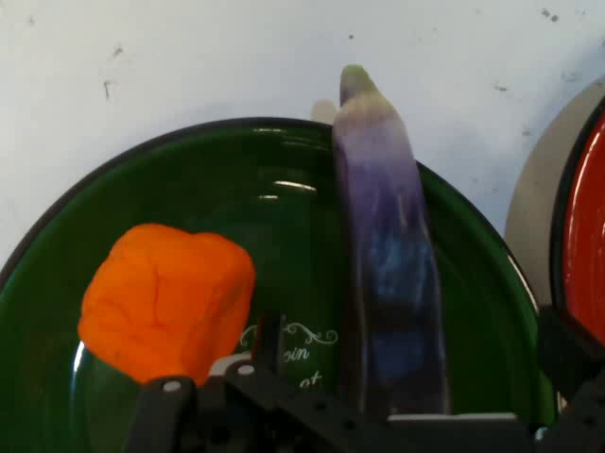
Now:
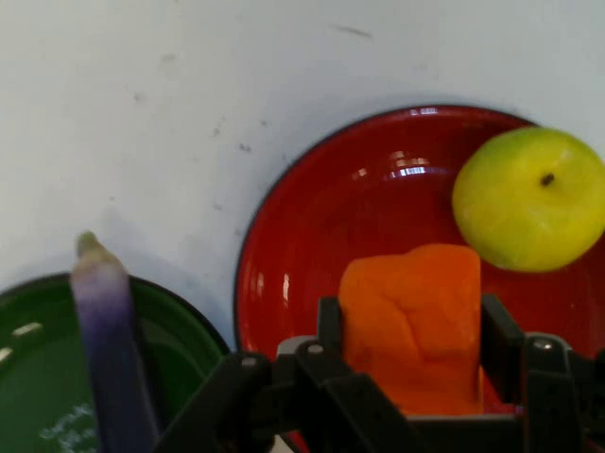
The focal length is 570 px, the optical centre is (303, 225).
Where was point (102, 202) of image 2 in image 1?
[336, 42]
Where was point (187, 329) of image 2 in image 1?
[469, 248]
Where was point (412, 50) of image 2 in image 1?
out of view
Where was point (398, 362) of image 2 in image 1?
out of view
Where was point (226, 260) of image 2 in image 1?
[505, 166]
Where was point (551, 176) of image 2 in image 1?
out of view
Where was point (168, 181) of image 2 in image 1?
[433, 36]
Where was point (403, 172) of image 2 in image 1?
out of view
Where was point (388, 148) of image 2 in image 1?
out of view
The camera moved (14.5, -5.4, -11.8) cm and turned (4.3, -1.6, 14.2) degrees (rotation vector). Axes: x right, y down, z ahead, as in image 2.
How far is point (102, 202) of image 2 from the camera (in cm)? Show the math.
In image 1: (336, 42)
Lens distortion: small
Corrected for the turn = (336, 42) rotated by (-4.3, 1.6, -14.2) degrees = (311, 83)
Parallax in x = 311 − 102 = 209 px
Pixels from centre = 311 − 303 = 8 px
Depth = (focal length × move right − pixels from centre × move ahead) ÷ parallax = (570 × 14.5 − 8 × (-11.8)) ÷ 209 = (8265 − (-94.4)) ÷ 209 = 8359.4 ÷ 209 = 40.0 cm
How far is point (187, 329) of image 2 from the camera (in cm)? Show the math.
In image 1: (469, 248)
Lens distortion: small
Corrected for the turn = (469, 248) rotated by (-4.3, 1.6, -14.2) degrees = (493, 247)
Parallax in x = 493 − 187 = 306 px
Pixels from centre = 493 − 303 = 190 px
Depth = (focal length × move right − pixels from centre × move ahead) ÷ parallax = (570 × 14.5 − 190 × (-11.8)) ÷ 306 = (8265 − (-2242)) ÷ 306 = 10507 ÷ 306 = 34.3 cm
